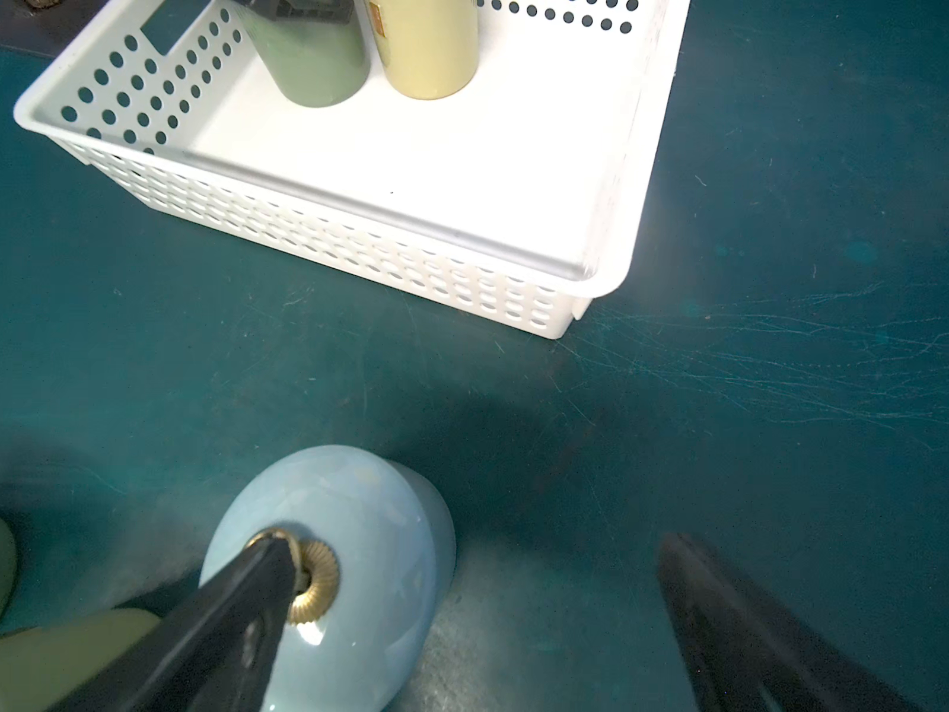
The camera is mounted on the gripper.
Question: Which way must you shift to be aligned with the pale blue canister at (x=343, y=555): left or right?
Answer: Left

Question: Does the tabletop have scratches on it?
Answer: Yes, it is scratched.

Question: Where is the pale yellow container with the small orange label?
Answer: In the white basket.

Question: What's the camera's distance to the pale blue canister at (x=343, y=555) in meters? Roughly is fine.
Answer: About 0.13 m

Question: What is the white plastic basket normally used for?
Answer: It is used for holding and organising small items.

